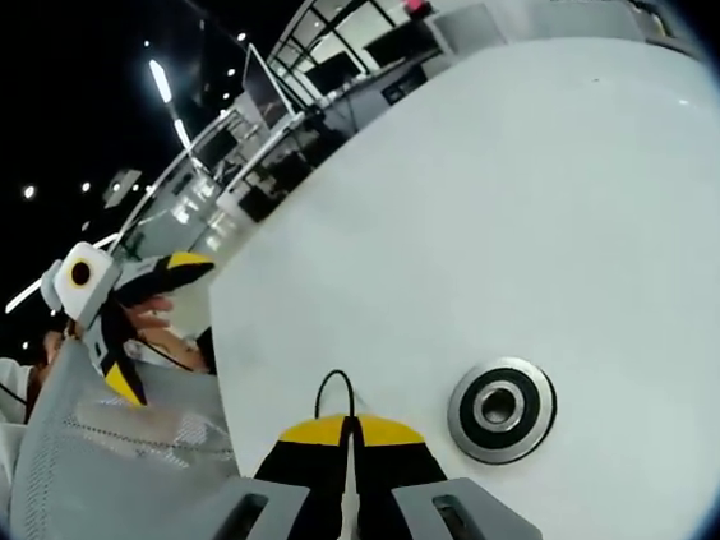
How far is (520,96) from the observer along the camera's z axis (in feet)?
0.88

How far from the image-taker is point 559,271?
0.377ft

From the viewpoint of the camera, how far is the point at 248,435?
0.16m

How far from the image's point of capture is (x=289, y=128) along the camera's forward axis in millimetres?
563

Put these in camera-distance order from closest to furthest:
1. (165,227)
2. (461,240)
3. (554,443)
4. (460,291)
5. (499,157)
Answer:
1. (554,443)
2. (460,291)
3. (461,240)
4. (499,157)
5. (165,227)

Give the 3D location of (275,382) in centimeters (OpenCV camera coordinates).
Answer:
(-6.5, 8.6, 18.7)

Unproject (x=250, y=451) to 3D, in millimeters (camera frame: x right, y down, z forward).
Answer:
(-78, 130, 151)

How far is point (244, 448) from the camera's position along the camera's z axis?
156mm

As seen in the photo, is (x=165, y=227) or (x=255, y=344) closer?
(x=255, y=344)

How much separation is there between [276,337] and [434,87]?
0.64 meters

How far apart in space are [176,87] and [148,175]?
6.894 ft

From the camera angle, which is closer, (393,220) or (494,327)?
(494,327)

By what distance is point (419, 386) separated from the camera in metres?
0.12

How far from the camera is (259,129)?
360.8 centimetres

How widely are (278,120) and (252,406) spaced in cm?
72.7

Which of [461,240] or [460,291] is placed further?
[461,240]

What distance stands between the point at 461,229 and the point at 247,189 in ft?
13.44

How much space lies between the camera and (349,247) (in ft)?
0.82

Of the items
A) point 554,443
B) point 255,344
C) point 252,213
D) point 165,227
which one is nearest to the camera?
point 554,443

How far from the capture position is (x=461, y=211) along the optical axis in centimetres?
19.2

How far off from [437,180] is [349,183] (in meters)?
0.16

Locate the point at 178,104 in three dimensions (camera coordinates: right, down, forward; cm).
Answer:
(-280.0, -266.2, 291.9)

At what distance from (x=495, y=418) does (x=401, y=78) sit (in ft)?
7.42
